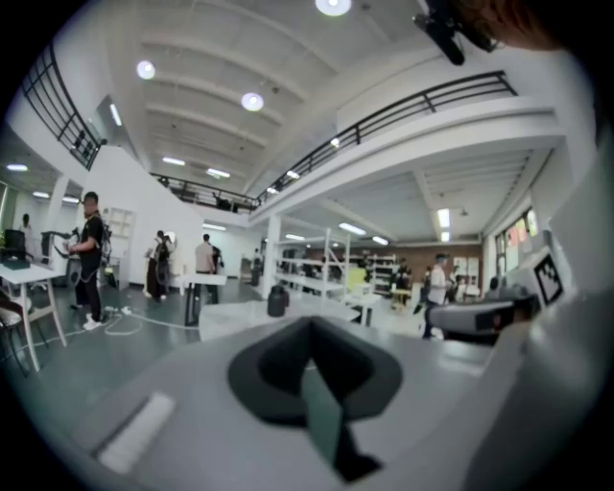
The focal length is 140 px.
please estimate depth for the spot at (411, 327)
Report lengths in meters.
2.69 meters.
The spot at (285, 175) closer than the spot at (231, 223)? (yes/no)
Yes.
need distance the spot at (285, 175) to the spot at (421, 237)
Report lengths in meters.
6.09 meters.
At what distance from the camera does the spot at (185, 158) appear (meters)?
5.34 meters.
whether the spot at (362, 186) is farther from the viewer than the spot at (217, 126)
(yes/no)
No.
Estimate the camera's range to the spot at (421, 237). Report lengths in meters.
5.42 meters.
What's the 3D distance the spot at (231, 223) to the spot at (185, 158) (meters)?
4.81 meters.
